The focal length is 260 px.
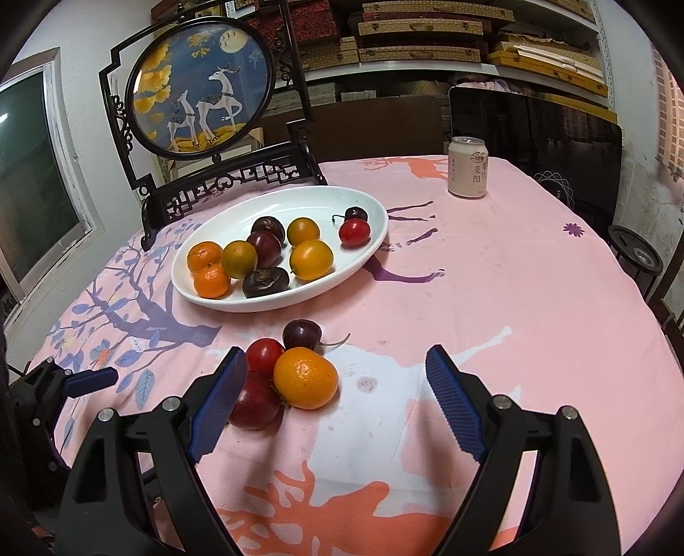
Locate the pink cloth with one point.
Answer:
[492,274]

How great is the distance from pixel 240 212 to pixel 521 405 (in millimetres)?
403

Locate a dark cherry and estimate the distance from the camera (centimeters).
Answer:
[302, 334], 17.3 centimeters

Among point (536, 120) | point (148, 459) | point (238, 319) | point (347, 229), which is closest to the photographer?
point (148, 459)

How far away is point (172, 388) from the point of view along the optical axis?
0.175 metres

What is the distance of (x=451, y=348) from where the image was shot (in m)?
0.171

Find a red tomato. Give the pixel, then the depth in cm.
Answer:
(264, 355), 16.5 cm

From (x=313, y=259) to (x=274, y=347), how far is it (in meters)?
0.089

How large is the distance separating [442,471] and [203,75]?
615 millimetres

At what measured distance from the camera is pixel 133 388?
175 millimetres

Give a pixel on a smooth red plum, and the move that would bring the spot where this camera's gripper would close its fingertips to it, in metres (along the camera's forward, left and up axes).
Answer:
(253,405), offset (0.005, 0.050, -0.037)

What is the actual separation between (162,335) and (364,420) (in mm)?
217

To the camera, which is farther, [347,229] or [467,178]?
[467,178]

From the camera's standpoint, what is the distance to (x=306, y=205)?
1.220ft

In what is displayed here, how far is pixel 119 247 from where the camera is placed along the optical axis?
1.001m

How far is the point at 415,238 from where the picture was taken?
28.6cm

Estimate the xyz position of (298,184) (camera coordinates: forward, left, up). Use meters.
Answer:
(0.505, 0.081, 0.192)

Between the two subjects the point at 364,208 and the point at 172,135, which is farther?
the point at 172,135

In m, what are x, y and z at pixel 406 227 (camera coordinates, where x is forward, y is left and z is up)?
(0.305, -0.082, 0.062)

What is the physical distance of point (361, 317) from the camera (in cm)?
21.2

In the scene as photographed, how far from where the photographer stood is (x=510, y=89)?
0.766 metres
